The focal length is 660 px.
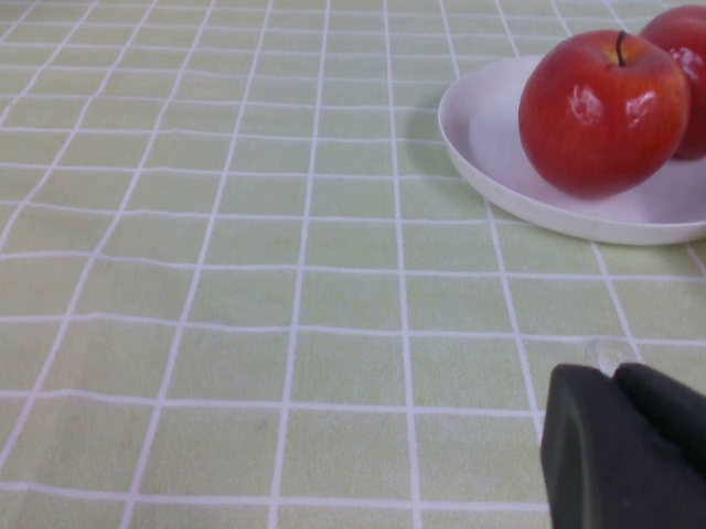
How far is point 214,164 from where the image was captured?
388 mm

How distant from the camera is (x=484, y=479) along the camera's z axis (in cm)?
23.4

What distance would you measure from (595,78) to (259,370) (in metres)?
0.202

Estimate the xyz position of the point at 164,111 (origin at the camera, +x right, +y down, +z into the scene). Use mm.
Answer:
(-120, -105, 436)

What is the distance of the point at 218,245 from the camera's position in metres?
0.332

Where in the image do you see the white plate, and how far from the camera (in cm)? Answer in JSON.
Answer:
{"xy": [530, 204], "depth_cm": 33.0}

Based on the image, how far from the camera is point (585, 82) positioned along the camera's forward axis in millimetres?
312

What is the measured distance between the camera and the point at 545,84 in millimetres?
325

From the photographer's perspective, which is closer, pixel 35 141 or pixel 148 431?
pixel 148 431

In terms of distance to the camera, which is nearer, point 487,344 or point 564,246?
point 487,344

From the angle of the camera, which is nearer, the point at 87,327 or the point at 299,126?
the point at 87,327

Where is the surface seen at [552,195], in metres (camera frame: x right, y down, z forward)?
(0.110, -0.042, 0.361)

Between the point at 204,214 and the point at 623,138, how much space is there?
210 mm

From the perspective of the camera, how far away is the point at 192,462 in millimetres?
239

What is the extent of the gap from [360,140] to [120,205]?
0.478 ft

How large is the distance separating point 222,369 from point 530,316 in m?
0.135

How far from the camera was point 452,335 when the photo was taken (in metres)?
0.285

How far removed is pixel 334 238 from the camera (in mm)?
336
